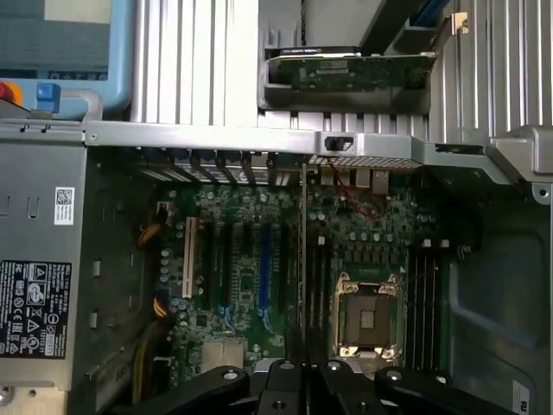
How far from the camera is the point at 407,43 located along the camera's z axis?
0.392 meters

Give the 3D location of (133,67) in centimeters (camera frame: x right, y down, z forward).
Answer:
(-17.0, -17.2, 40.2)

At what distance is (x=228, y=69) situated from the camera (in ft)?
1.332

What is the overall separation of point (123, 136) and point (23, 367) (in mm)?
167

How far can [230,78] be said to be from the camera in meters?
0.405

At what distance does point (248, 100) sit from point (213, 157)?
164 mm

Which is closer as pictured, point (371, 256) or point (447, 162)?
point (447, 162)

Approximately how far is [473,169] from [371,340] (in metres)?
0.213

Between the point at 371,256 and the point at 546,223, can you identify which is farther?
the point at 371,256

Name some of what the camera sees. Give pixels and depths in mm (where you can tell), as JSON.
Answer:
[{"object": "ram", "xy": [304, 259]}, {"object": "socket", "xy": [365, 315], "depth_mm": 376}]

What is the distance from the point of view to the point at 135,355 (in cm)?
28.7

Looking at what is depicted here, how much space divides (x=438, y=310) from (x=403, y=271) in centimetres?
5.8

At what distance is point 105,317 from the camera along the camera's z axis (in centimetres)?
26.9

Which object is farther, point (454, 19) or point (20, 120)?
point (454, 19)

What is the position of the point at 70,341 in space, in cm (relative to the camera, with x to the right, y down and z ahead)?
(-13.8, 8.8, 22.6)

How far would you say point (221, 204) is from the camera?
380 millimetres

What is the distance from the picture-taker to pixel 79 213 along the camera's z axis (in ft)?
0.753

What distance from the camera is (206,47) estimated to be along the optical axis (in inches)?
16.02
